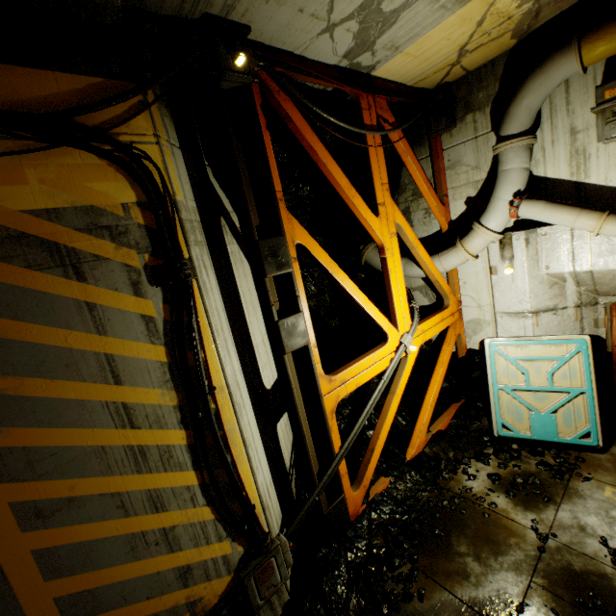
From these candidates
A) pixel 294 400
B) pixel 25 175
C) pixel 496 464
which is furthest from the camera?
pixel 496 464

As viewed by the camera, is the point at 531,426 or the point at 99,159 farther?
the point at 531,426

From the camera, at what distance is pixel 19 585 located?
2473 mm

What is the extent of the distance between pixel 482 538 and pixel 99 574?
4836 mm

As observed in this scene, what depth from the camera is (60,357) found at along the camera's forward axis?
2619 millimetres

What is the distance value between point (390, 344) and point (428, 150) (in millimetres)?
4546

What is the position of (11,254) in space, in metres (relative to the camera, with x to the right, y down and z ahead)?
(-2.34, -0.42, 2.42)

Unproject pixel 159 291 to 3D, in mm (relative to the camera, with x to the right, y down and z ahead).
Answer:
(-1499, -170, 3105)

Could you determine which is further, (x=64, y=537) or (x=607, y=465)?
(x=607, y=465)

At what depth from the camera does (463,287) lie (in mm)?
7188

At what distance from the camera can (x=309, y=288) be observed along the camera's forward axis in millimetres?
6484

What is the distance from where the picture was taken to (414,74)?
550 centimetres

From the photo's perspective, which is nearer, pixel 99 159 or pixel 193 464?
pixel 99 159

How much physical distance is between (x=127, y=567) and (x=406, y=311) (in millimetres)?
5248

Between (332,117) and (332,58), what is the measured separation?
842 millimetres

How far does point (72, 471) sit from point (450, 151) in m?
7.97

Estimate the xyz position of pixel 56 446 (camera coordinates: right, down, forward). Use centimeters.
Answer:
(-213, 117, 261)

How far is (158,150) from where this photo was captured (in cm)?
309

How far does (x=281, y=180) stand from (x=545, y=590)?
21.7 feet

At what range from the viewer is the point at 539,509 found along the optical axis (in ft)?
15.5

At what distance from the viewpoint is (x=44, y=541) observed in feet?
8.42

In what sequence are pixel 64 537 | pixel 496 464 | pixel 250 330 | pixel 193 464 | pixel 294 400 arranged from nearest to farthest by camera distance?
pixel 64 537 → pixel 193 464 → pixel 294 400 → pixel 250 330 → pixel 496 464

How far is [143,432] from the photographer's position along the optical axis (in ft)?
9.94
